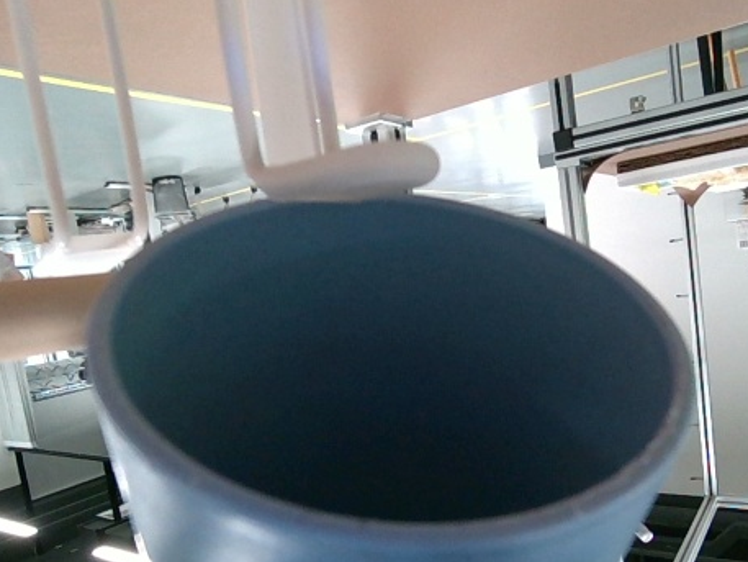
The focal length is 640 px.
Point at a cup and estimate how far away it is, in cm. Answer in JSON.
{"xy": [395, 416], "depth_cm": 12.7}
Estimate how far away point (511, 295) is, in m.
0.11
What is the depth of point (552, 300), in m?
0.11
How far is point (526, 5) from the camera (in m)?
0.44
